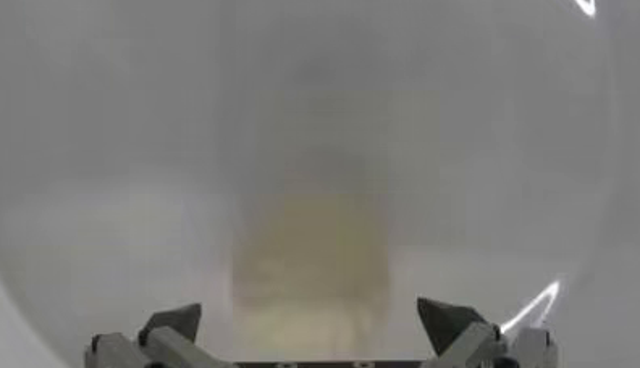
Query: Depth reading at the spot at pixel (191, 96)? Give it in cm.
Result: 24.3
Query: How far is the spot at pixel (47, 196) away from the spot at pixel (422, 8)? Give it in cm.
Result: 19.9
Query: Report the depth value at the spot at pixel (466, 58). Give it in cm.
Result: 28.1
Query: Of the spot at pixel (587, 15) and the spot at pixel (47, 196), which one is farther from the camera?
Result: spot at pixel (587, 15)
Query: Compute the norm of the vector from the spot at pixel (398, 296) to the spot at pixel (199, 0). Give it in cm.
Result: 17.6
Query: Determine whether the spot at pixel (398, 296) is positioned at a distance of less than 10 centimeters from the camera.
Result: no
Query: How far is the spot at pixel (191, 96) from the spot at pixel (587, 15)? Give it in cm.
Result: 21.3
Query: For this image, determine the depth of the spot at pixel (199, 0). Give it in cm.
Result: 24.0
